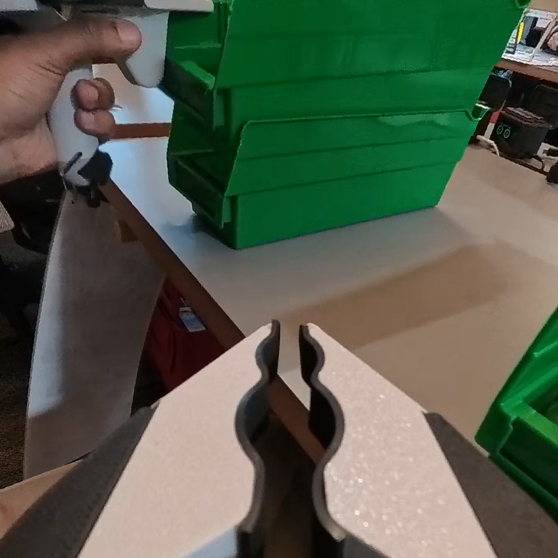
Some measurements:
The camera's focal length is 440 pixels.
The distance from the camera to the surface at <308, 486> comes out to 25.3 centimeters.
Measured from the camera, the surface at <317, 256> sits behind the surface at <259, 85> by 7.7 centimeters.
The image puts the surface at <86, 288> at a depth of 70.1 centimeters.
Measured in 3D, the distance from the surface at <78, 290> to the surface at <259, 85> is 49.8 centimeters.
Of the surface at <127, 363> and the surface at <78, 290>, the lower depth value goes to the surface at <78, 290>.
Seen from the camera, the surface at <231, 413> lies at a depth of 9.0 centimeters.
